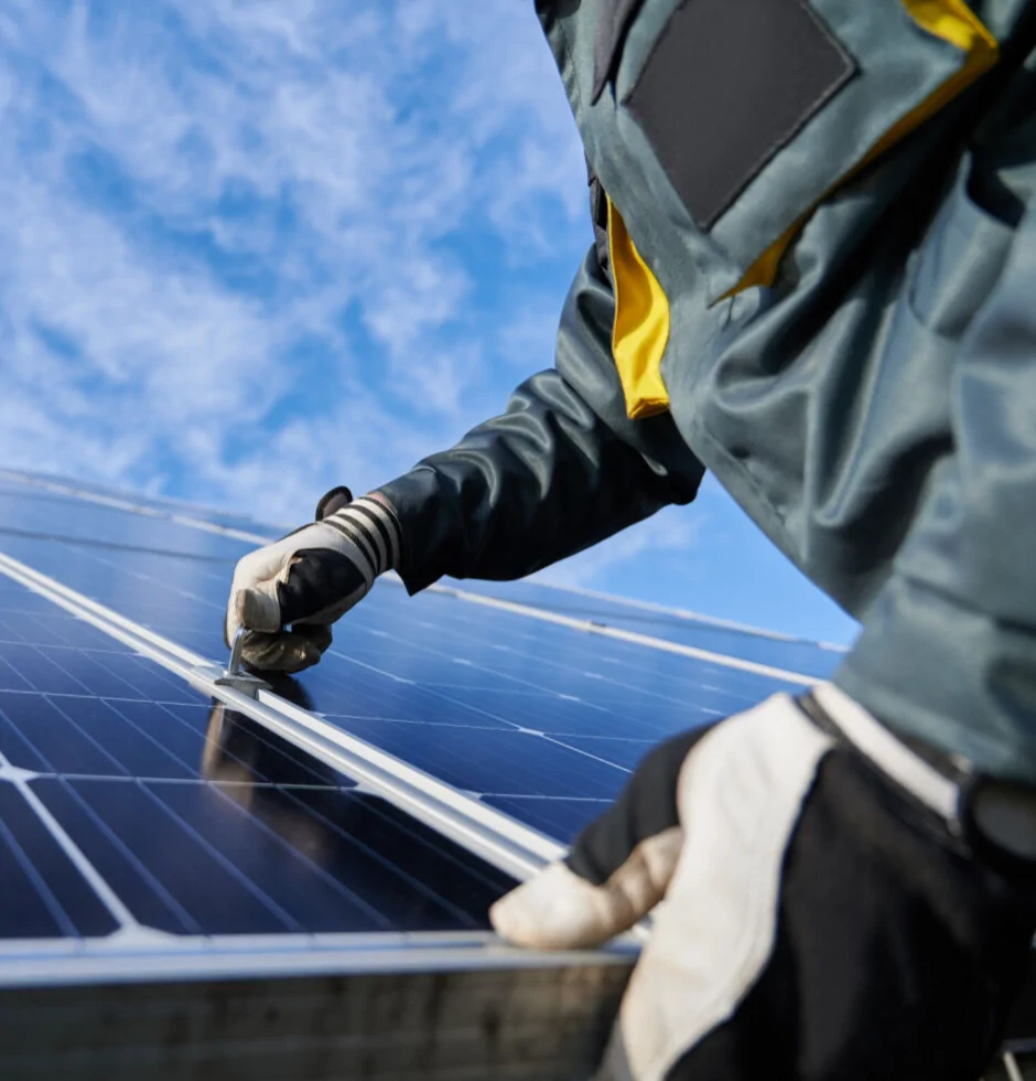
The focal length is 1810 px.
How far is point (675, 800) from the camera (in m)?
0.903
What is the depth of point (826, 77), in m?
1.012
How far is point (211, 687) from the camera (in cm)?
126.7
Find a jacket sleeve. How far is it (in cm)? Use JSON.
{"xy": [545, 463], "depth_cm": 145.8}
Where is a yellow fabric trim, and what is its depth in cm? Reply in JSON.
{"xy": [637, 324], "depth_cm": 127.4}
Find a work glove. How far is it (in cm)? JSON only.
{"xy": [311, 580], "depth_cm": 140.8}
